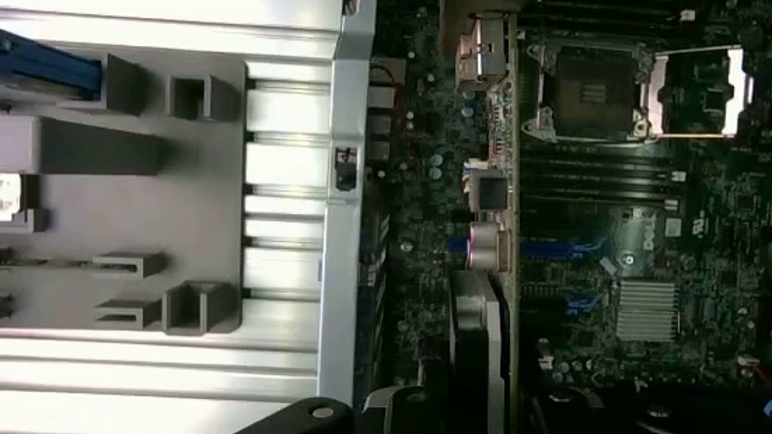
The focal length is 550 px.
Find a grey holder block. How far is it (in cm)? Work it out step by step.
Location: (198, 308)
Edge pixels: (163, 308), (240, 308)
Size in pixels = 240 − 163 = 77 px
Real size ≈ 5.5 cm
Distance from the camera = focal length × real size / size in pixels = 550 × 5.5 / 77 = 39.3 cm
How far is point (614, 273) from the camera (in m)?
0.409
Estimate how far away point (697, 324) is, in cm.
41.3
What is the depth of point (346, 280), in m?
0.253
